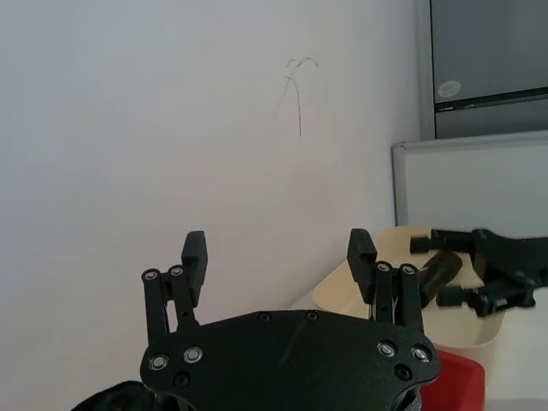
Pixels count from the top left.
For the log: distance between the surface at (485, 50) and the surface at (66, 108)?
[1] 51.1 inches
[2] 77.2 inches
1
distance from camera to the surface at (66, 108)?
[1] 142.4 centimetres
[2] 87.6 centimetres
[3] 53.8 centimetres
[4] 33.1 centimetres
4
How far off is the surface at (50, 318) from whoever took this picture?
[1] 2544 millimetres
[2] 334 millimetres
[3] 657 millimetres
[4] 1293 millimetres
2
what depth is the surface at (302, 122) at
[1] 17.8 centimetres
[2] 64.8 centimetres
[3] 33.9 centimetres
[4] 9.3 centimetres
2
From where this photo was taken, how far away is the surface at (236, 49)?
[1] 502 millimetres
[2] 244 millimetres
1
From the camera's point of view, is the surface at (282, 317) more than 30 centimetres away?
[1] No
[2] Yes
1
